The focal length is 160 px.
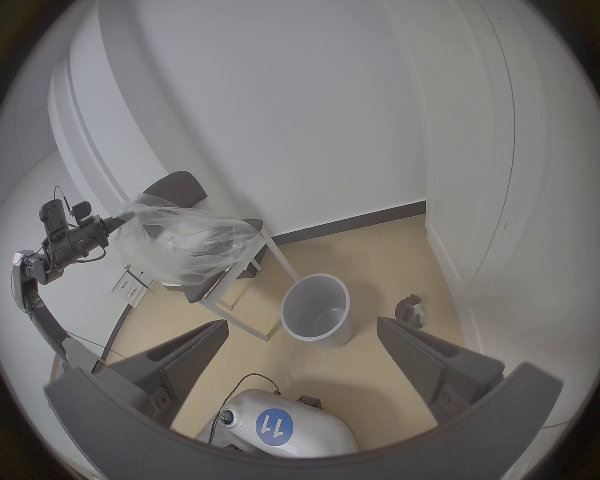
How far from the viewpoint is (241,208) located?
41.22 inches

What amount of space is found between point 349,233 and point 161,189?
1054 millimetres

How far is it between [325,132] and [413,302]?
0.765 meters

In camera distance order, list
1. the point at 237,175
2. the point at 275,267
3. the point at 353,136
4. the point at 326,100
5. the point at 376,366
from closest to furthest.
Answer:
the point at 376,366 → the point at 326,100 → the point at 353,136 → the point at 237,175 → the point at 275,267

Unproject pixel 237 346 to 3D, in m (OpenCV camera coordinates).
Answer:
(-0.329, 0.548, 0.720)

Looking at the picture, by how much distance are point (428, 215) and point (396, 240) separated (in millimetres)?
234

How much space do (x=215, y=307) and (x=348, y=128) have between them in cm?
90.1

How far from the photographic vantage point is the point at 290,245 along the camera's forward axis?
1.164 m

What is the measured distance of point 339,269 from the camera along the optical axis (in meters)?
0.832

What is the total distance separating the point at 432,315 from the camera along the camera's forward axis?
1.540 feet

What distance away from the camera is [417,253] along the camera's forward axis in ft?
2.248

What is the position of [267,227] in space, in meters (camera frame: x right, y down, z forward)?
(-0.238, -0.091, 1.128)

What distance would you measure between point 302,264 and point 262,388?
0.681 meters

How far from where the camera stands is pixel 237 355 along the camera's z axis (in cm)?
67.9

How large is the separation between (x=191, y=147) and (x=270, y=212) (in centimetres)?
63.9

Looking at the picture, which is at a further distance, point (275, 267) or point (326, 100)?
point (275, 267)

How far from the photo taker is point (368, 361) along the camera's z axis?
46.6cm

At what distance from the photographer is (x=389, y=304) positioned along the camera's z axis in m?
0.586

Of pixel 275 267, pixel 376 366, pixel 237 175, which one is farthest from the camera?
pixel 275 267

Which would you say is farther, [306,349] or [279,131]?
[279,131]

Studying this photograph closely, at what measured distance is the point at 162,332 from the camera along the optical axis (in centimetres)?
102.1

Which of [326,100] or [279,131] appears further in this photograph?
[279,131]

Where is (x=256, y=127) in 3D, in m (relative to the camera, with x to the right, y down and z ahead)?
(-0.218, -0.558, 0.680)
